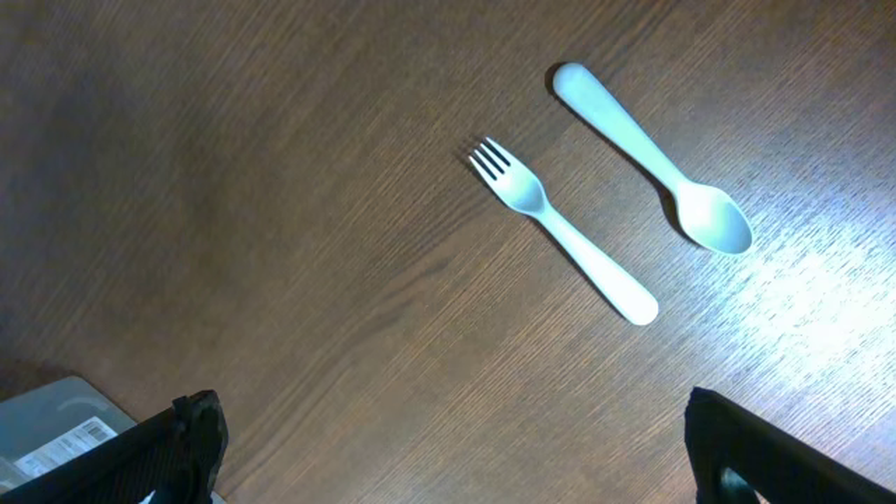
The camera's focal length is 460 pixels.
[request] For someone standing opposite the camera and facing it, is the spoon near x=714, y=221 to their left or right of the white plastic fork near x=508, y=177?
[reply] Left.
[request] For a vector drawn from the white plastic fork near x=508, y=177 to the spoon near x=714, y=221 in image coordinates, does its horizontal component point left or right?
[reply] Right.
